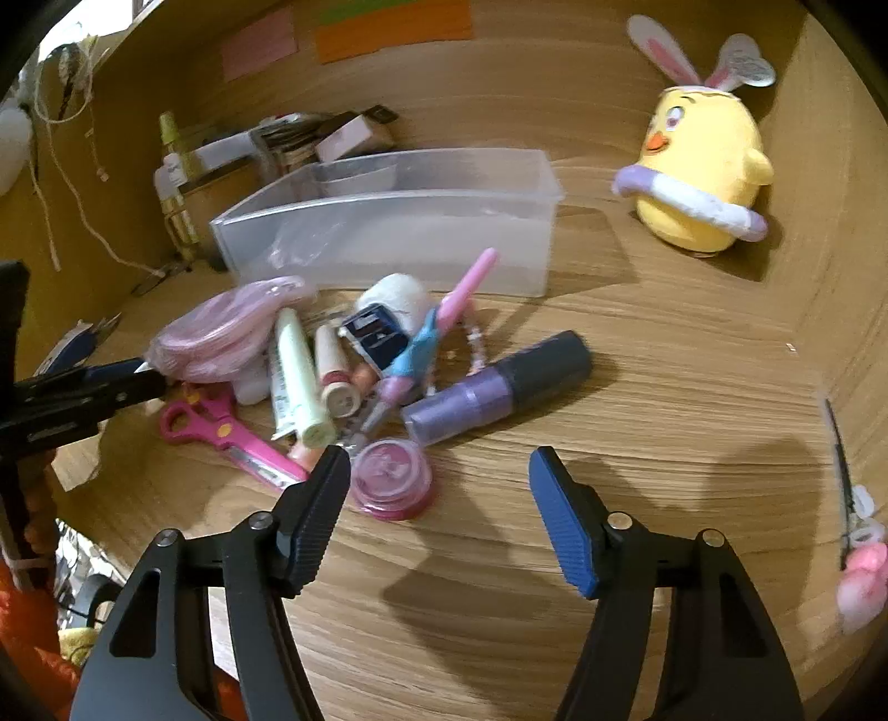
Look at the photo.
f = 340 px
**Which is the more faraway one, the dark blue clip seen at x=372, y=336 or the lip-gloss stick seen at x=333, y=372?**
The dark blue clip.

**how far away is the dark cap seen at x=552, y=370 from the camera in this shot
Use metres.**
About 0.143 metres.

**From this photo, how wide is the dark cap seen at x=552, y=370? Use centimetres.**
About 2.4 centimetres.

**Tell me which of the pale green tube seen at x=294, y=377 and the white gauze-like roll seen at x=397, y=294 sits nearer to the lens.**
The pale green tube.

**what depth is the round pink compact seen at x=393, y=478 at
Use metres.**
About 0.125 metres.

